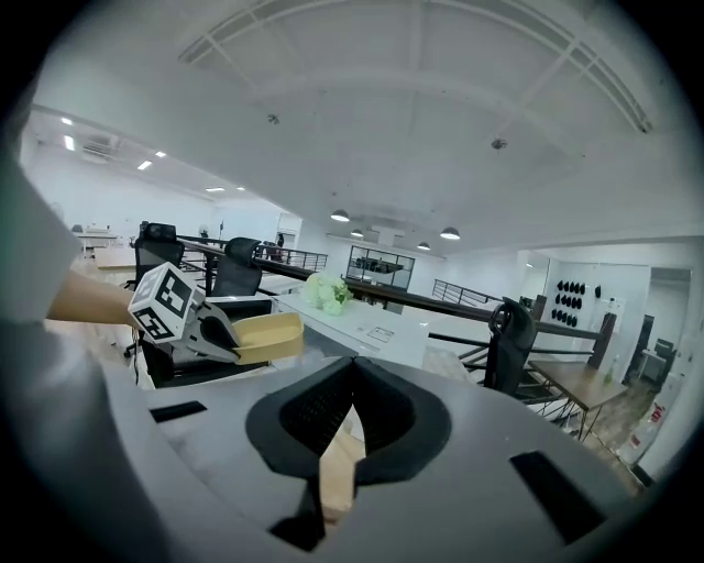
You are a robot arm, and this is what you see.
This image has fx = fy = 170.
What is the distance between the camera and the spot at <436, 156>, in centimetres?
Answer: Roughly 271.5 cm.
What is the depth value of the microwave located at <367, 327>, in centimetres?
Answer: Depth: 42.5 cm.
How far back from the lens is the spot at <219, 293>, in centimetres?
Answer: I'd estimate 100.8 cm.
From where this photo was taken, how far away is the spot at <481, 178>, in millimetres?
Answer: 2813 mm, roughly.
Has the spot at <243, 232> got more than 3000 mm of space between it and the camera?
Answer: Yes.
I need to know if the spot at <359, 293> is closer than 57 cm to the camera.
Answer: No.
